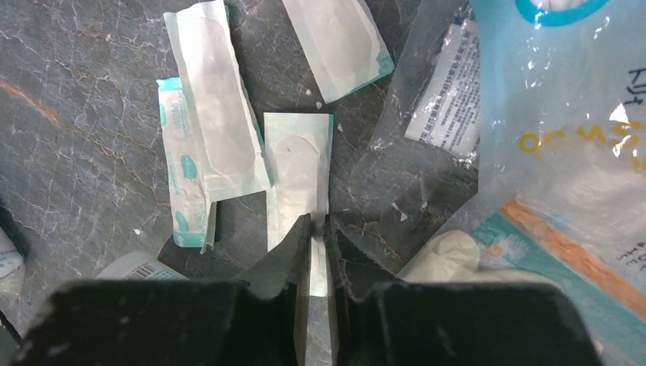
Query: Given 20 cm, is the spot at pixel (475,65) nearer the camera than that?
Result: Yes.
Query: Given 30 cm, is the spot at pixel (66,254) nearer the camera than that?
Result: Yes.
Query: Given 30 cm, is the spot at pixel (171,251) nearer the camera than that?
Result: Yes.
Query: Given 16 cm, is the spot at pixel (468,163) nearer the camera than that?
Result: Yes.
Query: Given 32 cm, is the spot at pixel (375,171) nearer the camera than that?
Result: Yes.
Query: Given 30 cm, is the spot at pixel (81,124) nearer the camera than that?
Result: Yes.
